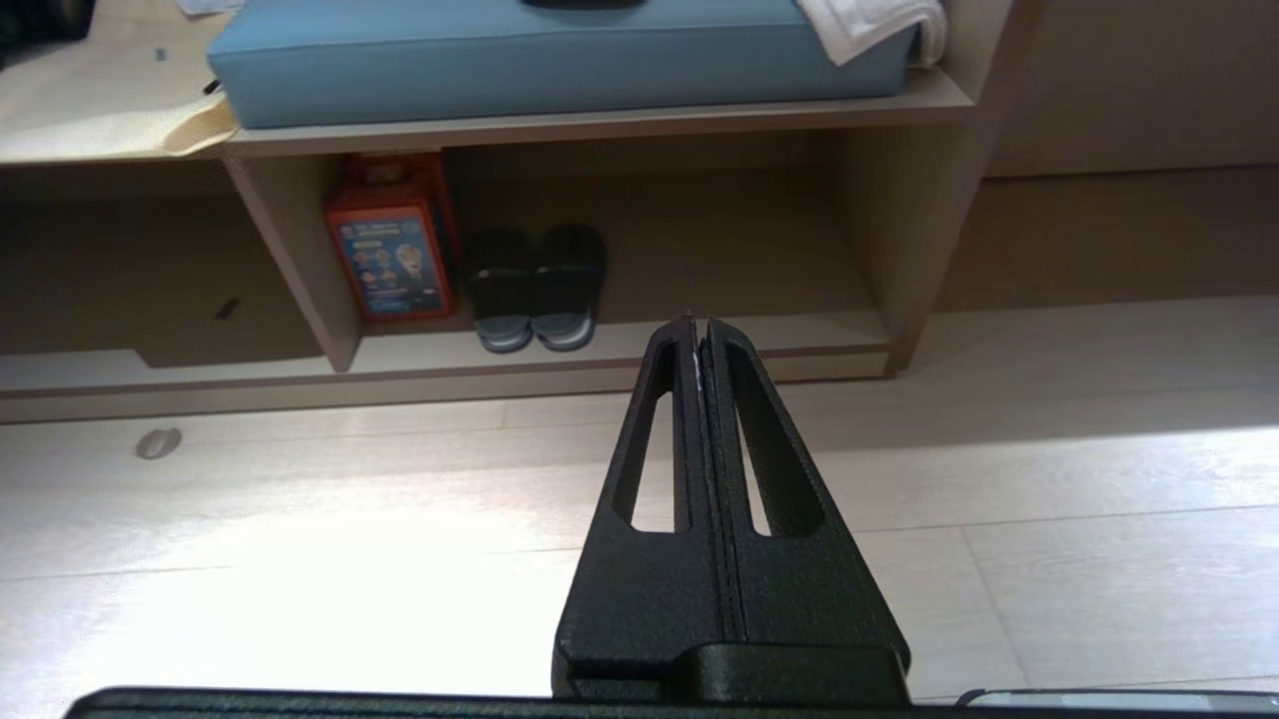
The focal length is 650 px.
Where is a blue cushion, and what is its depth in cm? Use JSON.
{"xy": [322, 61], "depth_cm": 63.9}
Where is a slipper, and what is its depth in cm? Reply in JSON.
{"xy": [575, 256], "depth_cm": 103.9}
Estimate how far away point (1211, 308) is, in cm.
107.5
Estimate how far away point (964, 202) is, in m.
0.767
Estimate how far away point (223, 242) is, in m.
1.141
